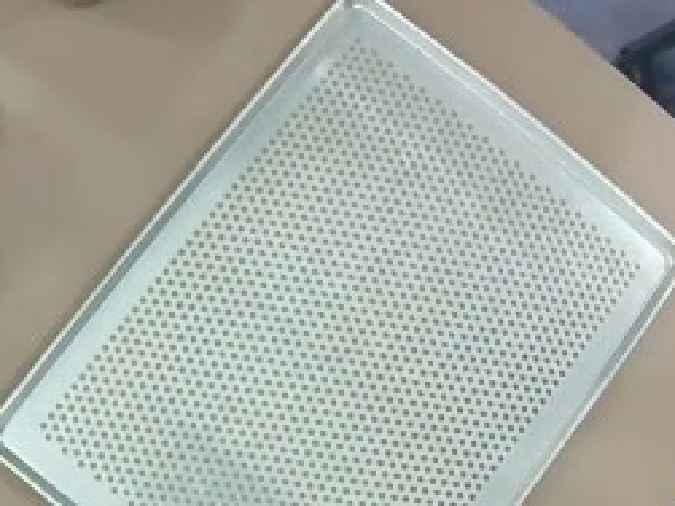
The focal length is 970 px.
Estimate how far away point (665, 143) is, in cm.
64.6
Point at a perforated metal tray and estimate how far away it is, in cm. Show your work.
Location: (337, 362)
Opposite edges: (163, 208), (526, 495)
Apparent span = sqrt((526 - 163)^2 + (495 - 208)^2) = 463 px
Physical span: about 30.8 cm
Distance from the camera = focal length * physical span / apparent span = 970 * 30.8 / 463 = 64.5 cm
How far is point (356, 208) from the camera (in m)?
0.638
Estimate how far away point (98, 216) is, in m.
0.637
